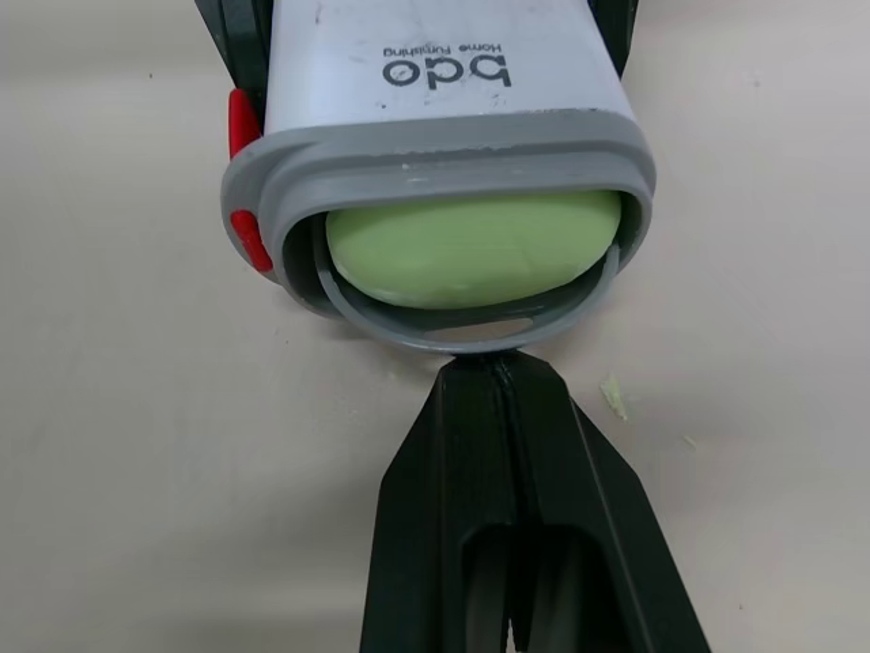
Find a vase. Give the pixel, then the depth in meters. I'd need a view that shows the vase, and this one doesn't.
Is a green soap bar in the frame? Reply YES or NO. YES
